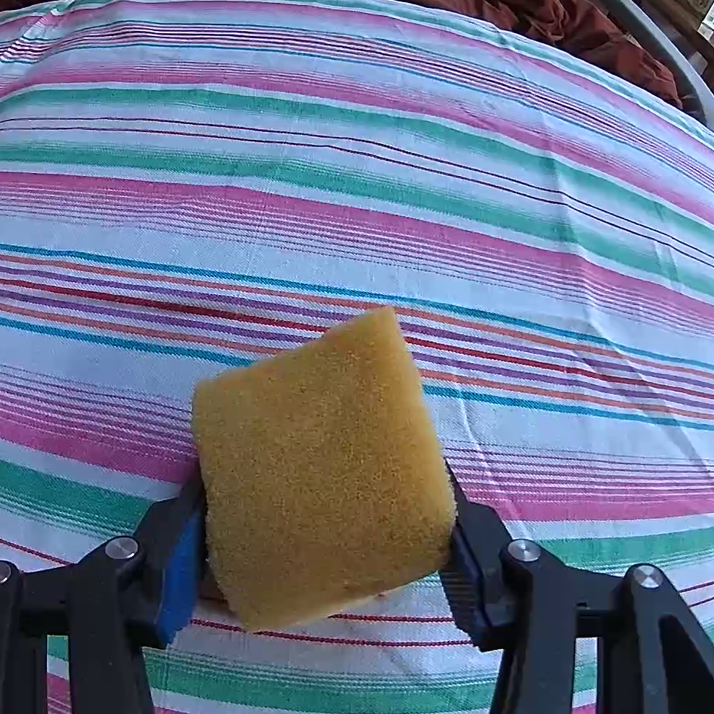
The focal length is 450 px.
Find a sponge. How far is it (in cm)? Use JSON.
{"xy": [321, 459], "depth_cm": 9.4}
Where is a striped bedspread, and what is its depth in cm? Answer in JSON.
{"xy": [120, 198], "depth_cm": 15.5}
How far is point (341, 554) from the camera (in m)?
0.085
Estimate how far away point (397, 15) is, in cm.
23.8
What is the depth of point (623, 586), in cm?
6.4
